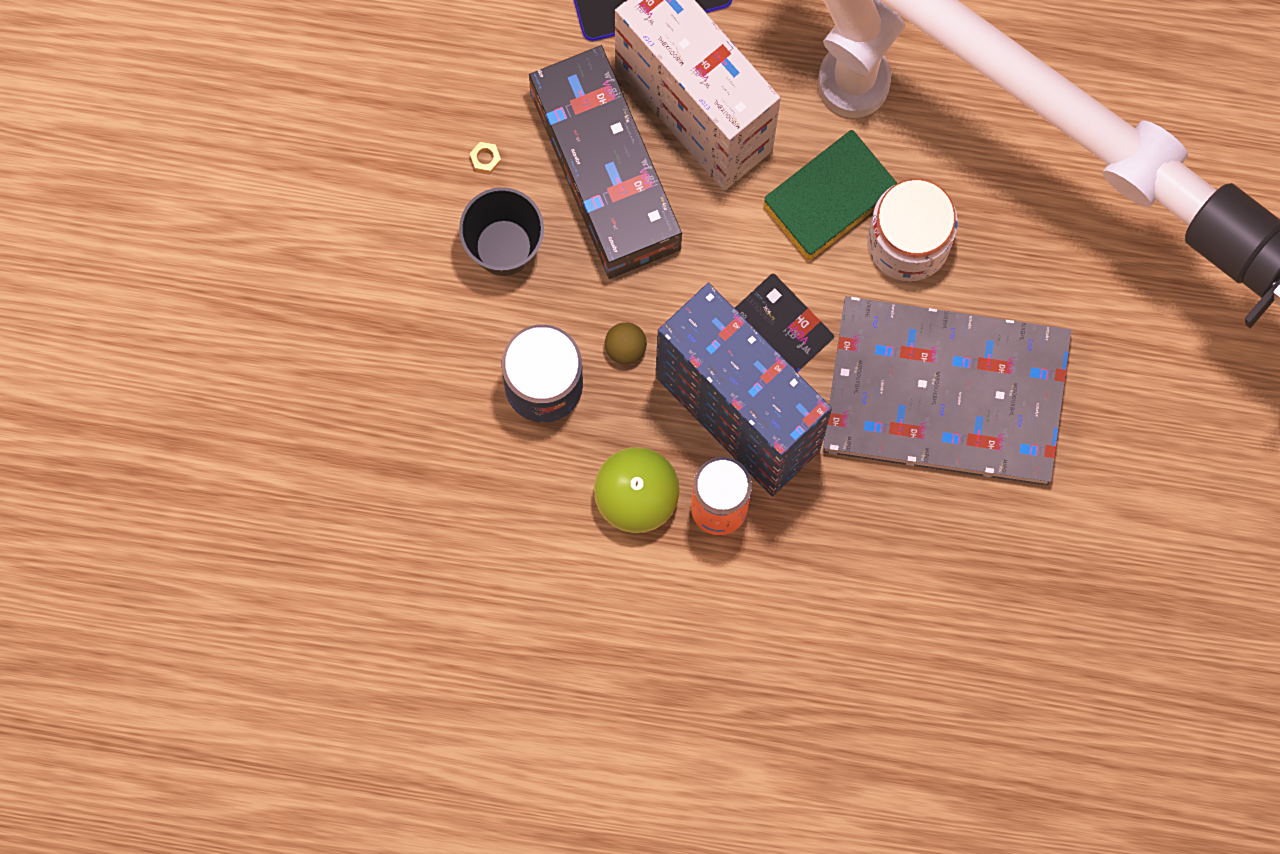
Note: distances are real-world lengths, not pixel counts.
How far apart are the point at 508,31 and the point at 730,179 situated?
0.263 meters

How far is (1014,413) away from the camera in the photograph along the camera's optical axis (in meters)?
3.959

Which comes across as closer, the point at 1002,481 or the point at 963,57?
the point at 963,57

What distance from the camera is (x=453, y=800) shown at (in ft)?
12.848

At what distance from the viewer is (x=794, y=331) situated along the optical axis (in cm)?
399.5

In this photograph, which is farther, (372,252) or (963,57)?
(372,252)

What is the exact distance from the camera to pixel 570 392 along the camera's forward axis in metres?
3.881

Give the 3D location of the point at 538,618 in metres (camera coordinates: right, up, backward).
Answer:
(-0.095, -0.179, -3.947)

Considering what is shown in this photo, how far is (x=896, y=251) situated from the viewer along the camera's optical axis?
12.824ft

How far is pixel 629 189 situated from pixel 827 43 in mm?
238

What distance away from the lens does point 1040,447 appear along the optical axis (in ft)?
12.970

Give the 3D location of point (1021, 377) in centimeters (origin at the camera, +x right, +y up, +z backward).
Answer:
(35.8, 4.7, -396.5)

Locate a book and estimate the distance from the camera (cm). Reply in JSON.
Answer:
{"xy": [947, 391], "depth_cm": 396.2}

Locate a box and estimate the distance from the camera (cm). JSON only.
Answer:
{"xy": [740, 389], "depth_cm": 375.4}

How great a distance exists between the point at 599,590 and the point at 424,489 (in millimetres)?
190

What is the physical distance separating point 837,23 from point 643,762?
70.8cm

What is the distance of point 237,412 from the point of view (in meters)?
3.979

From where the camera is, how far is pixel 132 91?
4.034 m
